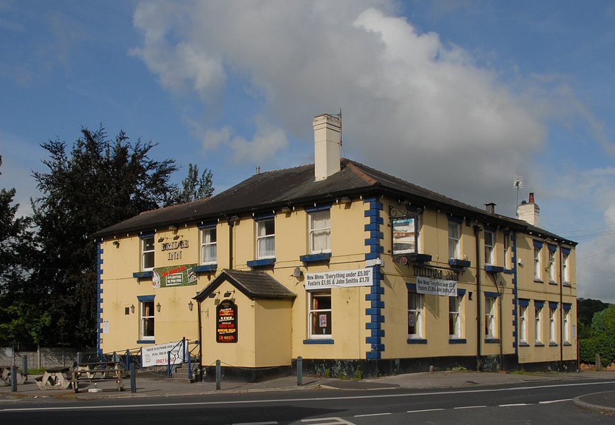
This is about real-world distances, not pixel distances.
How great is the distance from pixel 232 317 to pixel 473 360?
33.3 feet

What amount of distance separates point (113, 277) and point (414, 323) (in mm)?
15029

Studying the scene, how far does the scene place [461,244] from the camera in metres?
28.6

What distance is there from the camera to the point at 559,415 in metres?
13.4

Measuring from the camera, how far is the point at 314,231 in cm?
2598

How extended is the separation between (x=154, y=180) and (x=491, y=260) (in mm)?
22498

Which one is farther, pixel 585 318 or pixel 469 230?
pixel 585 318

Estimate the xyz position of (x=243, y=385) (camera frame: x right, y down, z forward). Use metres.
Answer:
(-2.04, 5.54, 23.24)

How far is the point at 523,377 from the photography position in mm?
25727

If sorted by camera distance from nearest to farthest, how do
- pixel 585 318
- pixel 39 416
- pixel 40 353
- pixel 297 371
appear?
pixel 39 416 → pixel 297 371 → pixel 40 353 → pixel 585 318

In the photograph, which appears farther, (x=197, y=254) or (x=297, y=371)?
(x=197, y=254)

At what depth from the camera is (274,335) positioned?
82.6ft

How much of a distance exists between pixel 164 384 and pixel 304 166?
11325mm

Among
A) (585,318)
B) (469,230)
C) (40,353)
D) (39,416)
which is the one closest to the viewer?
(39,416)

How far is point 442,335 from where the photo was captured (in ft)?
88.6

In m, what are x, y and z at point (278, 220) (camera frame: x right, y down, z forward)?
(-1.07, 0.29, 26.90)

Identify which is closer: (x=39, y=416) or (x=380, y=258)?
(x=39, y=416)

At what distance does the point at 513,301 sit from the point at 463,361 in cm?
556

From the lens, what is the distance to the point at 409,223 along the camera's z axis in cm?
2430

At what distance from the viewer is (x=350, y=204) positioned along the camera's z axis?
81.3 ft

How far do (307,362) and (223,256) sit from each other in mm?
5930

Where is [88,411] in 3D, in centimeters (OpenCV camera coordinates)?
(-483, 438, 1601)

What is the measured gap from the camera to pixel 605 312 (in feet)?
141
